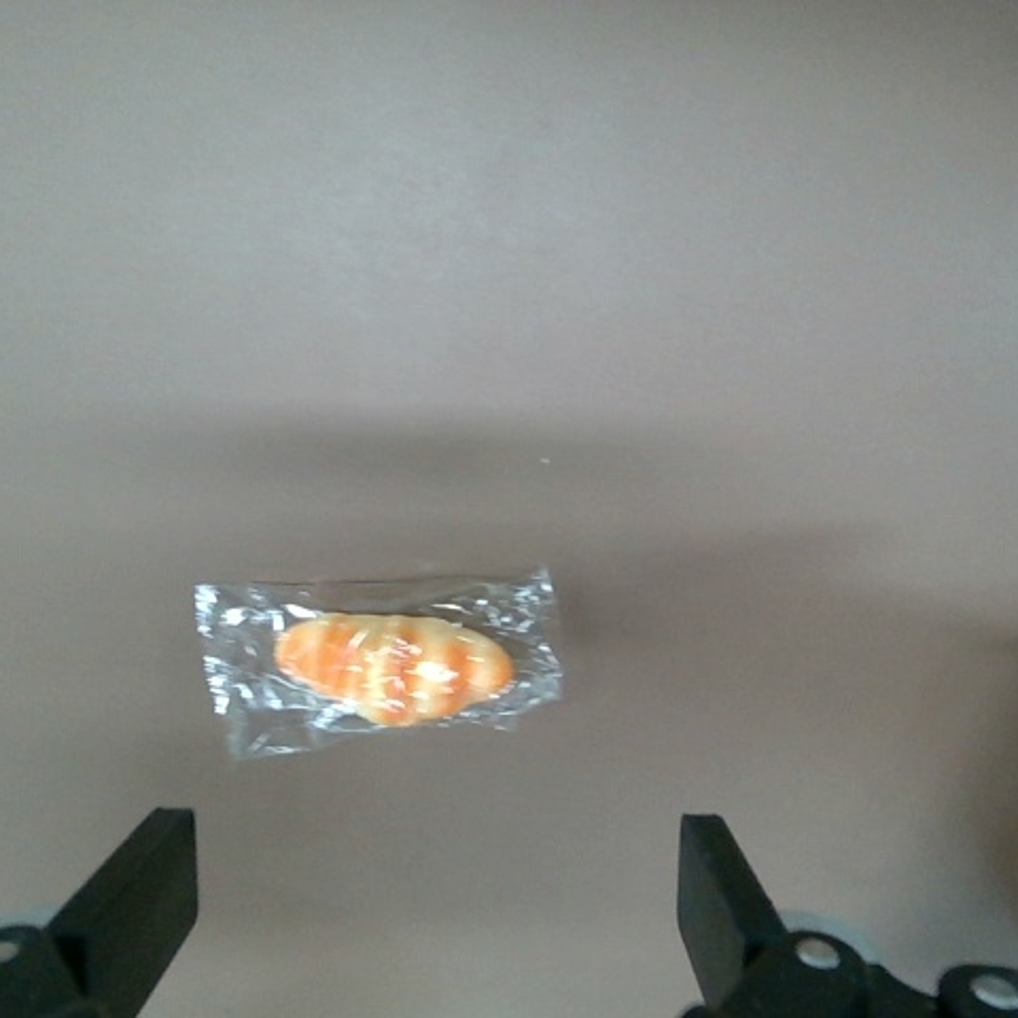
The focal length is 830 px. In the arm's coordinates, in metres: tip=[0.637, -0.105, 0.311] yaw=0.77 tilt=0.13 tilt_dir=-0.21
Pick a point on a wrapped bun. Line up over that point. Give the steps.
Wrapped bun: pixel (391, 669)
Going straight down, the gripper lands at: (426, 464)
Offset right in the picture ≈ -0.022 m
Offset up in the picture ≈ -0.105 m
Picture right, in the arm's axes = (cos(yaw), sin(yaw)) = (cos(0.77), sin(0.77)) = (0.718, 0.696)
Picture up, in the arm's axes = (-sin(yaw), cos(yaw)) = (-0.696, 0.718)
Move = offset right * picture right + offset up * picture up = -0.022 * (0.718, 0.696) + (-0.105) * (-0.696, 0.718) = (0.057, -0.091) m
New position = tip + move = (0.637, -0.105) + (0.057, -0.091) = (0.694, -0.196) m
Length of the move = sqrt(0.057^2 + (-0.091)^2) = 0.107 m
Already lined up (within 0.02 m)? 0.107 >= 0.02, so no
